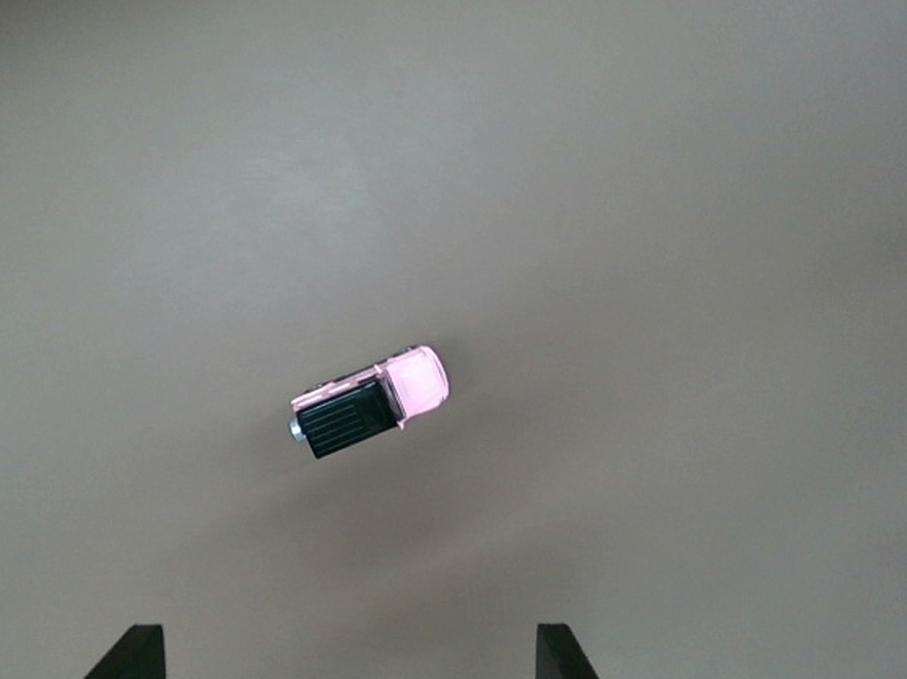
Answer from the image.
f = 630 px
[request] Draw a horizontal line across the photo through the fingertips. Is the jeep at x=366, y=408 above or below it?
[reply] In the photo, the jeep at x=366, y=408 is above the fingertips.
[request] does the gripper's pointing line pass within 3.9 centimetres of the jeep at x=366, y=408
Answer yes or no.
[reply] yes
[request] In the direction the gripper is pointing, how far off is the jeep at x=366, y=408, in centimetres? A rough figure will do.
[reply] Still 33 centimetres.
